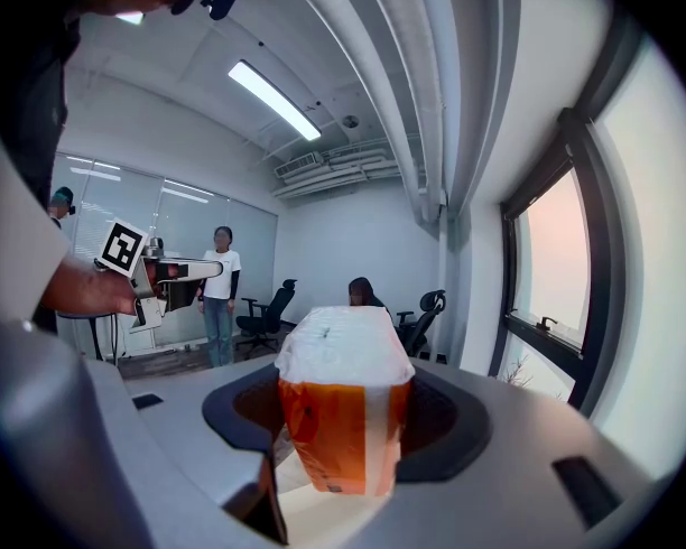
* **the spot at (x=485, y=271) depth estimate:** 106 cm
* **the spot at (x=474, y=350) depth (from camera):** 109 cm
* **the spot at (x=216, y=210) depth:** 232 cm
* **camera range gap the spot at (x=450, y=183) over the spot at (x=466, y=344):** 25 cm
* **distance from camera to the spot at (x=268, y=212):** 320 cm
